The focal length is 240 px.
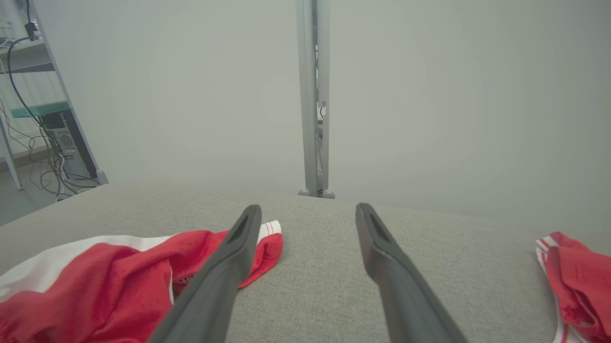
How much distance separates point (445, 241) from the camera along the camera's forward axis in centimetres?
30.3

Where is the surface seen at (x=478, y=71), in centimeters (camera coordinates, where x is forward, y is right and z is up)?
(49.5, 37.3, 25.3)

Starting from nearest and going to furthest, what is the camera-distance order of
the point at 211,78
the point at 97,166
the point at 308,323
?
the point at 308,323 < the point at 211,78 < the point at 97,166

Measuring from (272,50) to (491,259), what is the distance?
63.6cm

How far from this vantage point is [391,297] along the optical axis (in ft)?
0.23

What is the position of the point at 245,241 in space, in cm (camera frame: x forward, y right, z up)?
(8.5, -2.1, -1.9)

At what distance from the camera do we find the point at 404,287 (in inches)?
2.64

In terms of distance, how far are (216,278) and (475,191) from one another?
2.297 ft

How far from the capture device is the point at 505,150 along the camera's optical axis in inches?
21.06

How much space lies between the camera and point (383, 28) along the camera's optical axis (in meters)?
0.52

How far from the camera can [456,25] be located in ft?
1.56

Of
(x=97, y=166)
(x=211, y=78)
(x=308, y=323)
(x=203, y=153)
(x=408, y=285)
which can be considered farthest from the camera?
(x=97, y=166)

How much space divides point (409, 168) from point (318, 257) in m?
0.46

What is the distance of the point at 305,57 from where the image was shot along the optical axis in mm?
595

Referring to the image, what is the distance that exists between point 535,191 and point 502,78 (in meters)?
0.28

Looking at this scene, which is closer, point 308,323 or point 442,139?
point 308,323

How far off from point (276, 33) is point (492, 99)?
0.53 m

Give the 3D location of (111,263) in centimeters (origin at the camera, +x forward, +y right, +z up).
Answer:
(17.5, -14.7, -5.7)

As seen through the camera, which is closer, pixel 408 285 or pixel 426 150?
pixel 408 285

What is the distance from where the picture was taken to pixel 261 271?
25.7 centimetres

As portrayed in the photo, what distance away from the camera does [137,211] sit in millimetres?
406

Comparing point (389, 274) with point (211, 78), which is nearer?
point (389, 274)

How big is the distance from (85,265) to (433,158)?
2.184 ft
